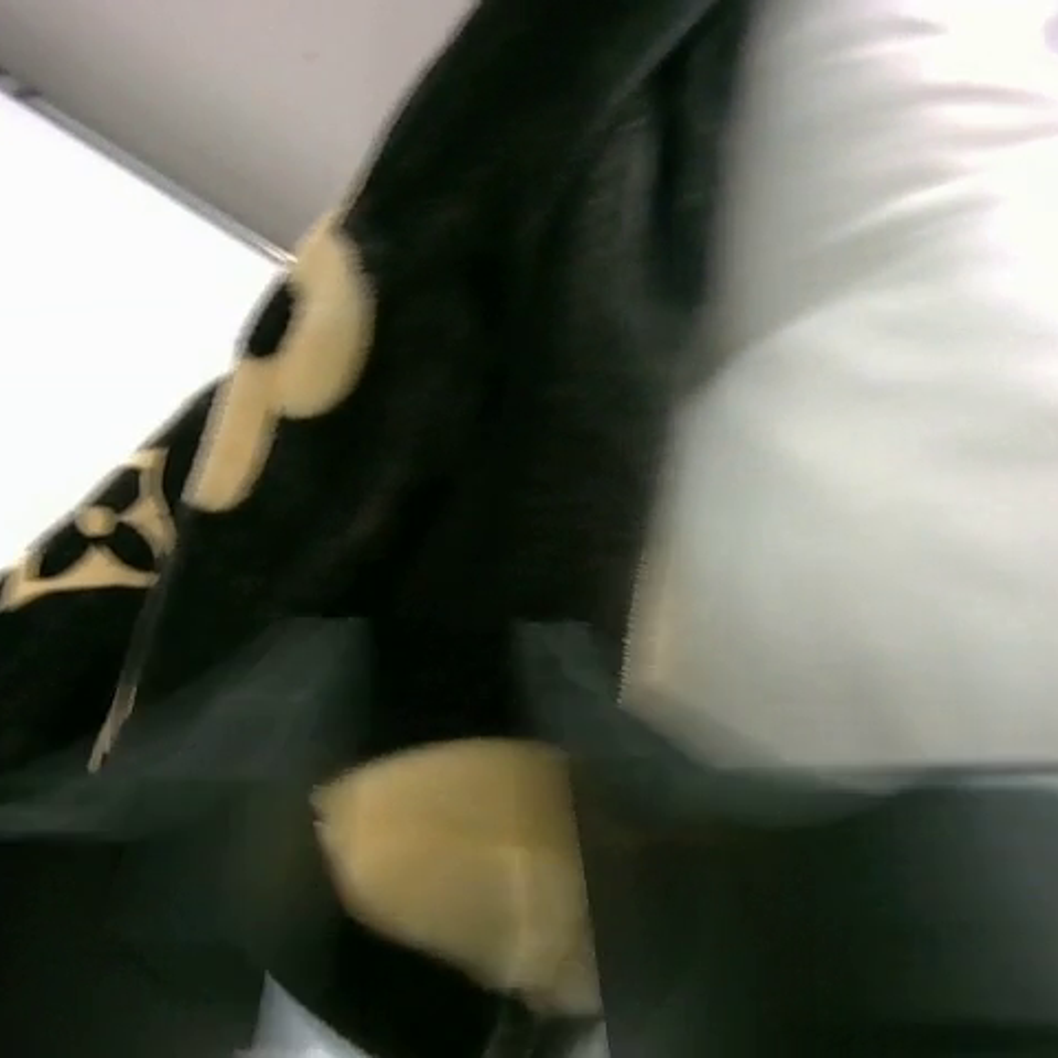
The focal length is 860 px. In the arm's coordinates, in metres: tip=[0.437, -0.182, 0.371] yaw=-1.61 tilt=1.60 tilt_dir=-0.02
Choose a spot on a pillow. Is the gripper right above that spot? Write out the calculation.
Pillow: at (915, 534)
Spot straight below the gripper: (60, 1037)
Offset right in the picture: about 0.044 m
Offset up in the picture: about -0.005 m (measured in the arm's xy plane; from this camera angle, the point appears above the landing spot)
Picture right, in the arm's axes = (cos(yaw), sin(yaw)) = (cos(-1.61), sin(-1.61)) = (-0.039, -0.999)
Picture up, in the arm's axes = (-sin(yaw), cos(yaw)) = (0.999, -0.039)
Move = offset right * picture right + offset up * picture up = 0.044 * (-0.039, -0.999) + (-0.005) * (0.999, -0.039) = (-0.007, -0.044) m
Goal = tip + move = (0.437, -0.182) + (-0.007, -0.044) = (0.430, -0.226) m
Distance to move = sqrt((-0.007)^2 + (-0.044)^2) = 0.045 m
Lined up (within 0.02 m)? 0.045 >= 0.02, so no
